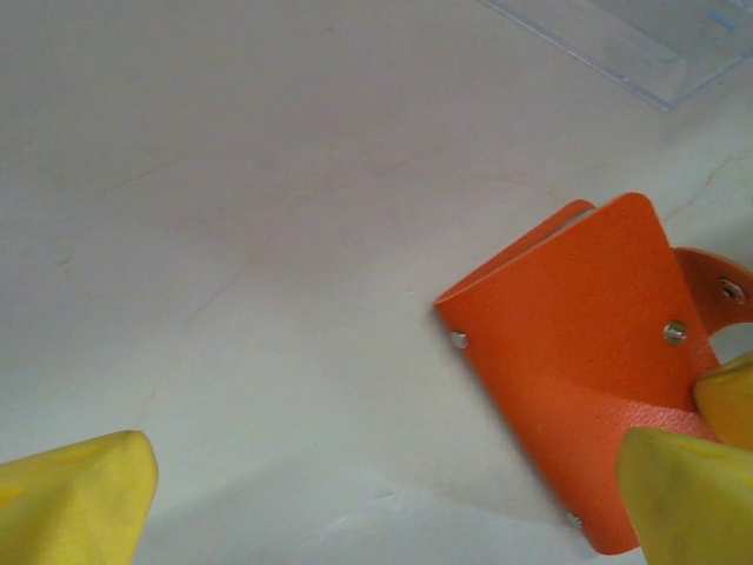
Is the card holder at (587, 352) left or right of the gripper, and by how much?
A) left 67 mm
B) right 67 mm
B
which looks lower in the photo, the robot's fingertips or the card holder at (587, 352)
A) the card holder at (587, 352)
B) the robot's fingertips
B
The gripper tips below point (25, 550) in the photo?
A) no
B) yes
A
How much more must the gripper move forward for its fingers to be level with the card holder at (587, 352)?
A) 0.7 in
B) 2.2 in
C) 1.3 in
B
